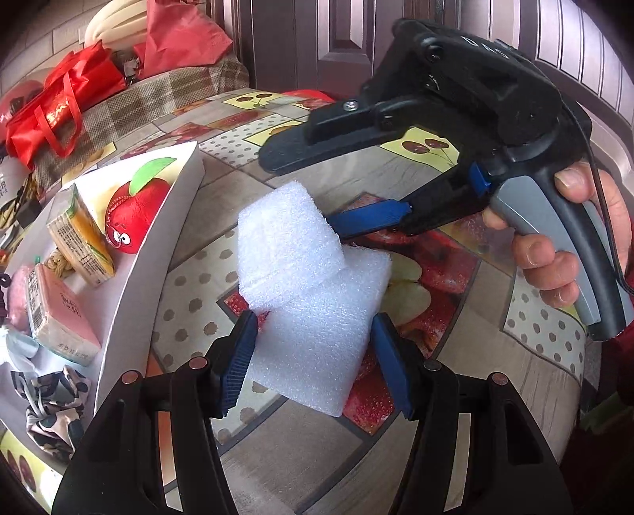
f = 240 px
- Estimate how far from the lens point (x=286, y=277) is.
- 0.109 metres
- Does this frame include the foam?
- Yes
